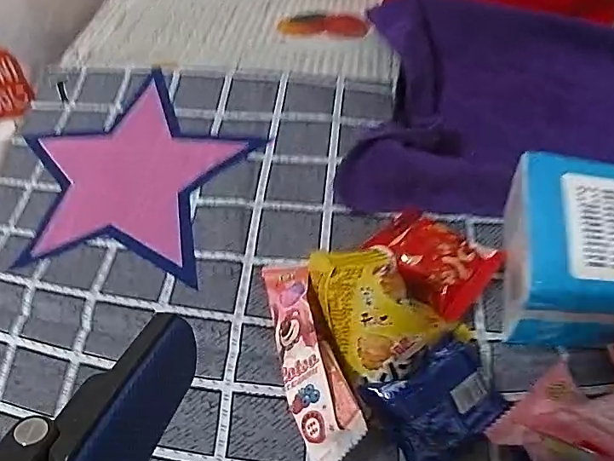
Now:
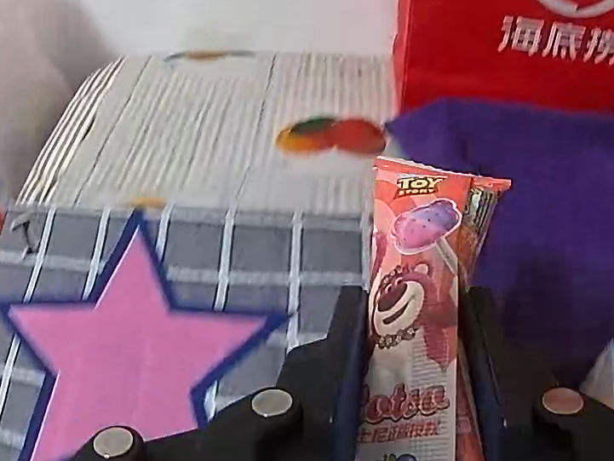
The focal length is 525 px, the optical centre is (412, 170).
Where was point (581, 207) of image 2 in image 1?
[531, 86]
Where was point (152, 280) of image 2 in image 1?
[161, 117]
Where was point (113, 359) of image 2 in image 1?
[120, 171]
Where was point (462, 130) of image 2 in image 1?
[427, 14]
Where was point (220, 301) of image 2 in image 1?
[214, 130]
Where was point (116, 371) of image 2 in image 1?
[121, 180]
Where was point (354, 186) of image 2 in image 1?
[336, 57]
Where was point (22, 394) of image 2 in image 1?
[40, 199]
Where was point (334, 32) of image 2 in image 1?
out of view
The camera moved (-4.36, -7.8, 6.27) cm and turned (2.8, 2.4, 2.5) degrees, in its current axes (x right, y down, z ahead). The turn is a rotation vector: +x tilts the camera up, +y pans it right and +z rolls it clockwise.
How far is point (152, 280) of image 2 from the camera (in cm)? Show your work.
Match in image 1: (161, 117)
Lens distortion: too large to triangulate
Estimated depth: about 27.7 cm
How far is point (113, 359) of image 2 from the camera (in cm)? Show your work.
Match in image 1: (120, 171)
Lens distortion: too large to triangulate
Estimated depth: about 23.8 cm
